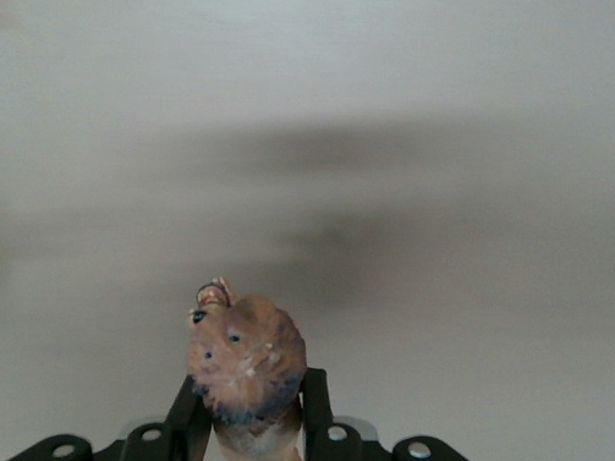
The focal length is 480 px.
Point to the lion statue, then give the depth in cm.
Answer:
(245, 362), 12.8 cm

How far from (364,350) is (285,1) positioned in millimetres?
239

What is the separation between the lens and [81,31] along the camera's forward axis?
27.4cm

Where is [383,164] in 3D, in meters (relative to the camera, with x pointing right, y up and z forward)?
(0.048, 0.042, 0.302)

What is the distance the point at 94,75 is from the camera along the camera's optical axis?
28.2 centimetres

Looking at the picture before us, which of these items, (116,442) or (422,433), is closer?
(116,442)

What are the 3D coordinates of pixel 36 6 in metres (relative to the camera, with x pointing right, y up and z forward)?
(-0.161, 0.133, 0.269)

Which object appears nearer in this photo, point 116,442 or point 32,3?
point 116,442

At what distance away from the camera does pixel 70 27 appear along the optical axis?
0.895 ft

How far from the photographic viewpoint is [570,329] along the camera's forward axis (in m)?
0.341

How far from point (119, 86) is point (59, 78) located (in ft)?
0.124

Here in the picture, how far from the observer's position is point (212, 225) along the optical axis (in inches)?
12.43

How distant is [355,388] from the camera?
359 mm

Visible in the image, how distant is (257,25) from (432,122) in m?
0.121

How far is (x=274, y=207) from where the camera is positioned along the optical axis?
0.311 meters

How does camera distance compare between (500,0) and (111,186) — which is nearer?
(500,0)

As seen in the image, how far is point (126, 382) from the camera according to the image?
358 mm

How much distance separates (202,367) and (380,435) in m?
0.285
